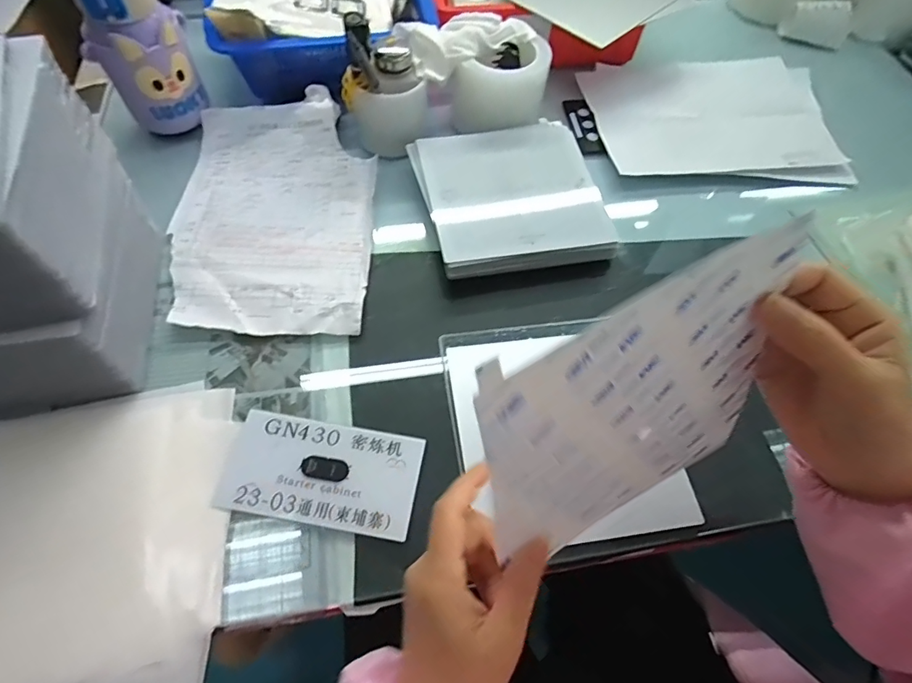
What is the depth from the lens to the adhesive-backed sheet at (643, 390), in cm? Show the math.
Edge pixels: (473, 404), (804, 243)
True size across the view ≈ 18.9 cm
Size in pixels = √((804 - 473)² + (404 - 243)²) = 368 px
Focal length ≈ 480 px
Distance from the camera = focal length · true size / size in pixels = 480 · 18.9 / 368 = 24.7 cm
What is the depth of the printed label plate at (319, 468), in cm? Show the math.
Edge pixels: (226, 460), (415, 495)
True size across the view ≈ 15.3 cm
Size in pixels = √((415 - 226)² + (495 - 460)²) = 192 px
Distance from the camera = focal length · true size / size in pixels = 480 · 15.3 / 192 = 38.2 cm
